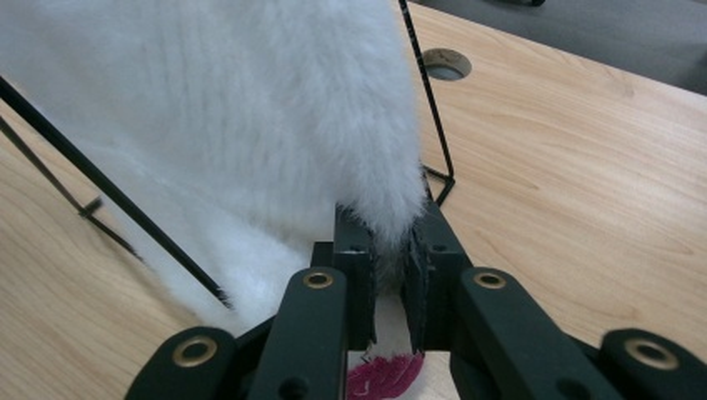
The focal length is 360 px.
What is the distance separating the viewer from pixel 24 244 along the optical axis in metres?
0.22

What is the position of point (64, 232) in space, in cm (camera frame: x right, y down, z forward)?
(-18.0, 2.0, 22.4)

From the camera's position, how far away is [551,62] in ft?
1.10

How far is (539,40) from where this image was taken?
4.551 ft

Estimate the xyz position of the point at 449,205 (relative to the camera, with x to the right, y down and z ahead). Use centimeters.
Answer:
(6.5, 0.3, 24.2)

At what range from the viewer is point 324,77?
8.6cm

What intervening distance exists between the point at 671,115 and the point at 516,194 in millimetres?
172

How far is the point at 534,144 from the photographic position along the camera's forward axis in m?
0.28

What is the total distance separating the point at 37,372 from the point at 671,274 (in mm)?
355

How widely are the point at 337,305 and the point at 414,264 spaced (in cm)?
2.8

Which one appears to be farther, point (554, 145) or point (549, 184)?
point (554, 145)

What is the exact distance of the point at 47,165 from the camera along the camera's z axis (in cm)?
25.3

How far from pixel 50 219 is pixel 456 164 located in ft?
0.90

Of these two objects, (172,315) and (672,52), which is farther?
(672,52)

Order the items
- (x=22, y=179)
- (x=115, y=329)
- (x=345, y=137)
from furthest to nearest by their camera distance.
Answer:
(x=22, y=179)
(x=115, y=329)
(x=345, y=137)

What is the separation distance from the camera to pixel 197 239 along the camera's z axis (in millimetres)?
140

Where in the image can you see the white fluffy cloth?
(252, 109)

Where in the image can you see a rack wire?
(429, 94)

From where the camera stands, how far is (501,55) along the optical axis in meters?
0.34
